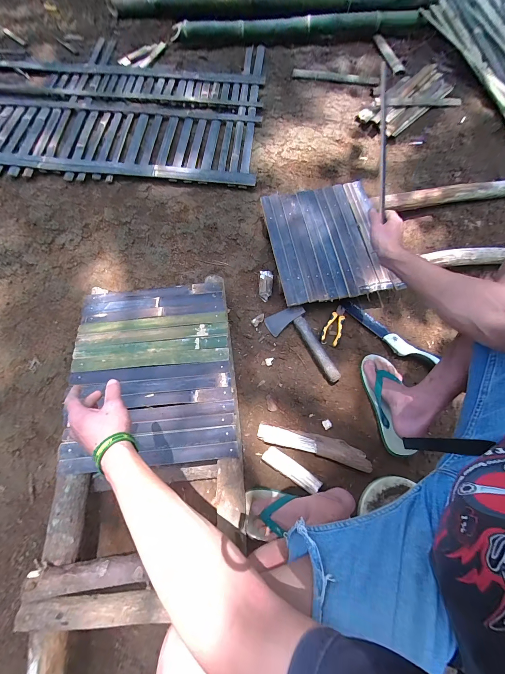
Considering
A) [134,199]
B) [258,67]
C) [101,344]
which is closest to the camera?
[101,344]

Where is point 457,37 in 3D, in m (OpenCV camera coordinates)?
(0.836, -1.221, 1.076)

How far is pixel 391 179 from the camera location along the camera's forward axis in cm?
96.5

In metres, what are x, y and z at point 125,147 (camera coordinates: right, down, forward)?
(-0.497, -0.742, 1.033)

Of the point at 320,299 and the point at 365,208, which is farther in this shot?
the point at 365,208

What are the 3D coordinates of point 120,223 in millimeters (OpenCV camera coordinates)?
(-465, -400, 929)

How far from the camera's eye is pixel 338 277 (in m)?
0.778

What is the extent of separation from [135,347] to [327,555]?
59.7cm

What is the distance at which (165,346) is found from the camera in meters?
0.696

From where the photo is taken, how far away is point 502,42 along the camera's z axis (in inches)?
41.74

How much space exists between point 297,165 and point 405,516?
1092mm

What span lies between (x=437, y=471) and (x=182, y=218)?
984 millimetres

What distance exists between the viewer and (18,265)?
2.848 feet

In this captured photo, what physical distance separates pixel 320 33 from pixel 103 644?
226.5 centimetres

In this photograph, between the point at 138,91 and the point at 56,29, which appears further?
the point at 56,29

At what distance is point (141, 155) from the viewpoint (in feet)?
3.356

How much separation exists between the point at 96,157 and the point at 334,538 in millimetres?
1404

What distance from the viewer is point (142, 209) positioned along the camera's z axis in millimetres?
947

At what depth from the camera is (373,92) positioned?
106.8 cm

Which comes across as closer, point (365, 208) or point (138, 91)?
point (365, 208)

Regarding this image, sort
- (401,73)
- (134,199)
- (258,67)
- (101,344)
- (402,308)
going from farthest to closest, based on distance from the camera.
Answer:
(258,67) → (401,73) → (134,199) → (402,308) → (101,344)

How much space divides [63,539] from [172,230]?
87.9cm

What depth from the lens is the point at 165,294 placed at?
0.767 metres
